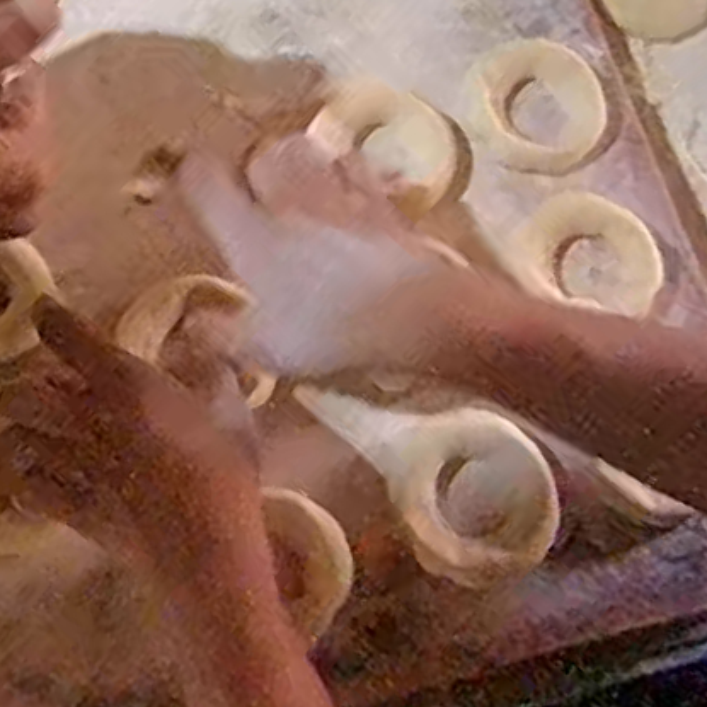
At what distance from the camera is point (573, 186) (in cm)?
56.3

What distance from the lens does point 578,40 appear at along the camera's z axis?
0.600 metres

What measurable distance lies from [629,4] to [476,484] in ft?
1.070

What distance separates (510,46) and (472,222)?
0.367 ft

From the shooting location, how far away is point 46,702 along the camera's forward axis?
1.575 ft

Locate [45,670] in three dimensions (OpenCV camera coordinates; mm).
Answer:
(-145, 149, 480)

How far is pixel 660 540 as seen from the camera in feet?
1.699

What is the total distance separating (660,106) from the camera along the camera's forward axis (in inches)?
24.44

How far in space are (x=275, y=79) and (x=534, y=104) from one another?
148mm

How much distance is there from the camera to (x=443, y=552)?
1.642 ft

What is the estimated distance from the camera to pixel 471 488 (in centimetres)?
51.8

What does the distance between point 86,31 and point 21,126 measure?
0.195 m

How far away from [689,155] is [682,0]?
0.103 meters

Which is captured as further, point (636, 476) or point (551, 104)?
point (551, 104)

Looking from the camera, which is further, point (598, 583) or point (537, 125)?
point (537, 125)

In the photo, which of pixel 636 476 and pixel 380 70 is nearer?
pixel 636 476

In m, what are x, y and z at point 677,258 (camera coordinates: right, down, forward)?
(0.174, -0.053, 0.563)

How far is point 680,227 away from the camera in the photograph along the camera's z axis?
57.5 cm

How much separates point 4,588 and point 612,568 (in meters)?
0.295

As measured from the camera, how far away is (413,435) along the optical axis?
525 mm

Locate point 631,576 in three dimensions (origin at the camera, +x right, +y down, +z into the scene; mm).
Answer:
(134, 108, 521)
